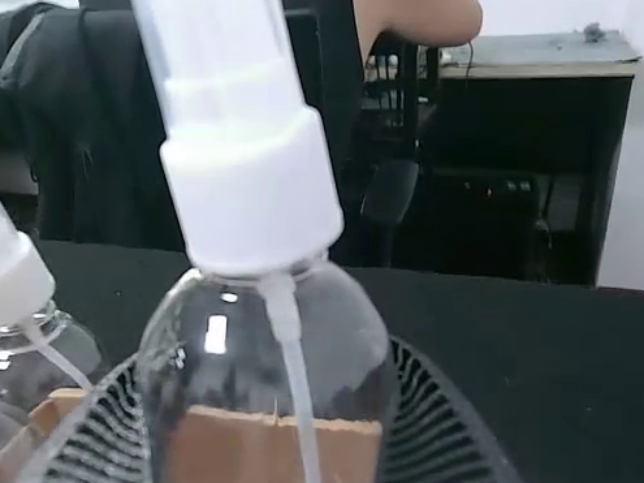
Query: Distance from camera: which is greater, the point at (514, 103) or the point at (64, 21)?
[A] the point at (64, 21)
[B] the point at (514, 103)
Result: B
Query: Could you estimate how far the point at (548, 126) is from the camera?
[A] 0.605 m
[B] 1.604 m
[C] 0.985 m
Result: B
Query: depth from camera for the point at (392, 328)
[A] 0.646 m
[B] 0.319 m
Result: B
Query: Taking the point at (120, 383) as the reference, how far behind it is the point at (413, 314) in depth?
[A] 0.223 m
[B] 0.137 m
Result: A
Query: Report the depth value at the point at (109, 391).
[A] 0.104 m
[B] 0.293 m
[C] 0.174 m
Result: A
